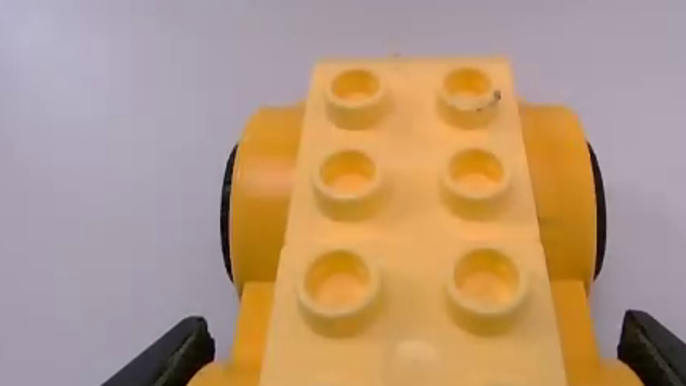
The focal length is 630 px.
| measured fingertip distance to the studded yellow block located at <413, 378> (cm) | 3.0 |
